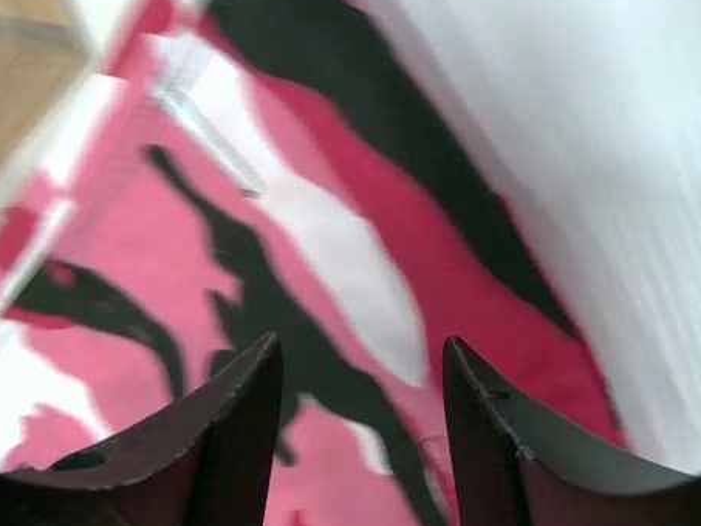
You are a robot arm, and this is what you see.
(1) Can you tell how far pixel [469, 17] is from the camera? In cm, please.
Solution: 19.0 centimetres
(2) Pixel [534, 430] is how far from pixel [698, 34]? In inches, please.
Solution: 5.3 inches
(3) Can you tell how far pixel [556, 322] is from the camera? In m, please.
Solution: 0.174 metres
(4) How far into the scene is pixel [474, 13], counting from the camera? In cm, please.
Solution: 19.0 centimetres
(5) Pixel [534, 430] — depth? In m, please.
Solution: 0.086 metres
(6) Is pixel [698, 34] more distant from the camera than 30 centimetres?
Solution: no
